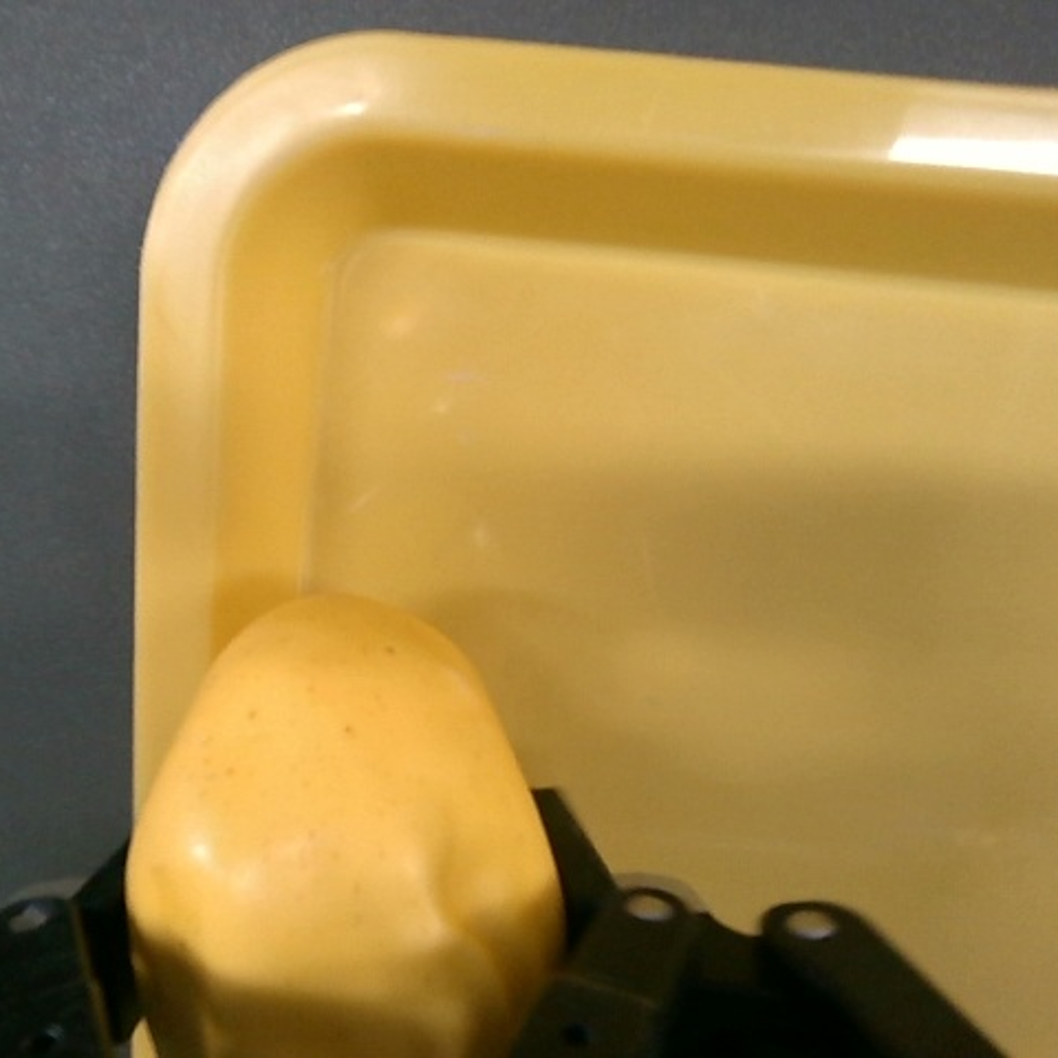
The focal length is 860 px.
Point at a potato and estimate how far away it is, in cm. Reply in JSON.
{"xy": [344, 882], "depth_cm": 10.6}
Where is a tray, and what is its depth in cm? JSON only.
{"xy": [693, 380], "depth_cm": 16.0}
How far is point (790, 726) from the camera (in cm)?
17.5
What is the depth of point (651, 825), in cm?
18.2
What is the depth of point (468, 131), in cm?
12.6
